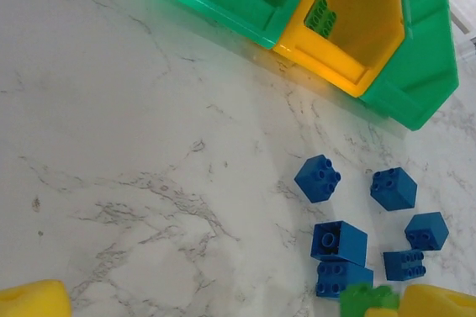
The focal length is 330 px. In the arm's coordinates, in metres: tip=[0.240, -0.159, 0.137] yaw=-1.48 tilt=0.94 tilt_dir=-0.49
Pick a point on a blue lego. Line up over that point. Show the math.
Blue lego: at (317, 177)
Going straight down, the gripper lands at: (105, 283)
Offset right in the image ≈ 0.166 m
Offset up in the image ≈ 0.089 m
Image right, in the arm's axes = (cos(yaw), sin(yaw)) = (cos(-1.48), sin(-1.48)) = (0.091, -0.996)
Image up, in the arm's axes = (-sin(yaw), cos(yaw)) = (0.996, 0.091)
Move = offset right × image right + offset up × image up = 0.166 × (0.091, -0.996) + 0.089 × (0.996, 0.091) = (0.104, -0.157) m
New position = tip + move = (0.240, -0.159) + (0.104, -0.157) = (0.344, -0.316) m
Distance to move = √(0.104² + (-0.157)²) = 0.188 m
Lined up before moving (within 0.02 m)? 0.188 ≥ 0.02, so no
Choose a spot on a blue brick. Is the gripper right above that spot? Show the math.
Blue brick: at (337, 240)
Going straight down, the gripper lands at: (105, 283)
Offset right in the image ≈ 0.188 m
Offset up in the image ≈ 0.035 m
Image right, in the arm's axes = (cos(yaw), sin(yaw)) = (cos(-1.48), sin(-1.48)) = (0.091, -0.996)
Image up, in the arm's axes = (-sin(yaw), cos(yaw)) = (0.996, 0.091)
Move = offset right × image right + offset up × image up = 0.188 × (0.091, -0.996) + 0.035 × (0.996, 0.091) = (0.052, -0.184) m
New position = tip + move = (0.240, -0.159) + (0.052, -0.184) = (0.292, -0.343) m
Distance to move = √(0.052² + (-0.184)²) = 0.191 m
Lined up (within 0.02 m)? 0.191 ≥ 0.02, so no
